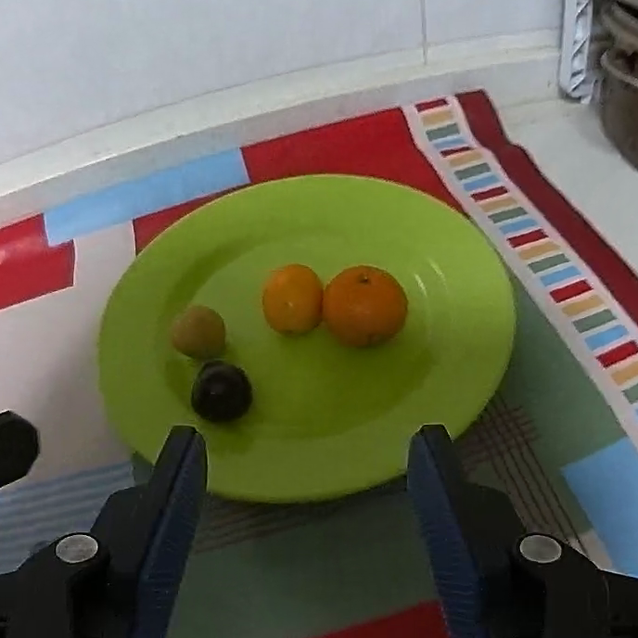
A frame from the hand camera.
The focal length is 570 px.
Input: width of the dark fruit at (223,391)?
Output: ~2.8 centimetres.
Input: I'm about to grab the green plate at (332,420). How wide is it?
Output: ~21.4 centimetres.
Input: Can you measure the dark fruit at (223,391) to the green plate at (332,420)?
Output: ~5.2 centimetres.
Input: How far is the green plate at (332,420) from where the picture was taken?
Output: ~25.9 centimetres.
